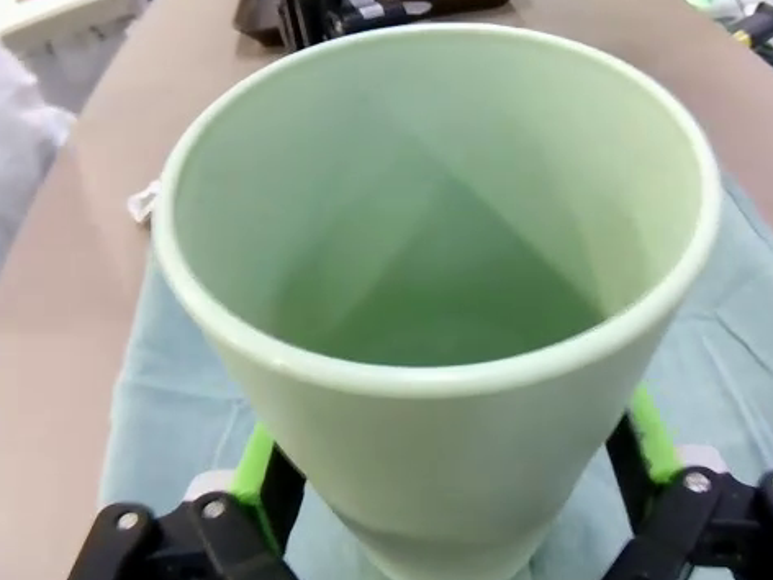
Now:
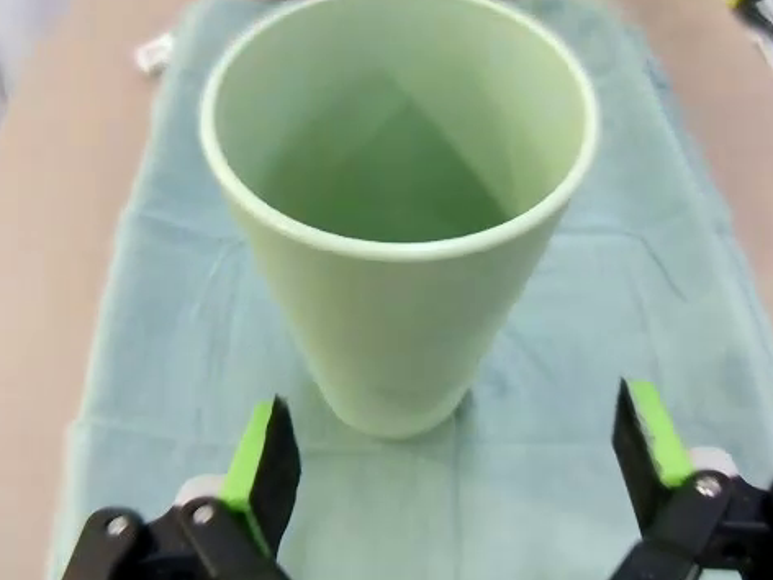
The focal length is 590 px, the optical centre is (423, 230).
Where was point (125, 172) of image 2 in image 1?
[122, 334]
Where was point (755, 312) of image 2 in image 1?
out of view
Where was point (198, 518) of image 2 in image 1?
on the gripper
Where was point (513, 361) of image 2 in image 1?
[591, 496]
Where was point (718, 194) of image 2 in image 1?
out of view
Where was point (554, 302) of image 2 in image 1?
hidden
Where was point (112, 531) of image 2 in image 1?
on the gripper
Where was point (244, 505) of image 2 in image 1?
on the gripper
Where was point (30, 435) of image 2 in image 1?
out of view
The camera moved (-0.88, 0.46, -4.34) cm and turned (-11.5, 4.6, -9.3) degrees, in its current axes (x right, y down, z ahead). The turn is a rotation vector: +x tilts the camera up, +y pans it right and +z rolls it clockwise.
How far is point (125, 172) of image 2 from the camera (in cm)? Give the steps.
Same point in image 1: (122, 334)
Lens distortion: too large to triangulate
Estimated depth ≈ 31.0 cm
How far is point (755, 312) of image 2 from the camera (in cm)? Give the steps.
Same point in image 1: out of view, so can't triangulate
Estimated depth ≈ 28.4 cm
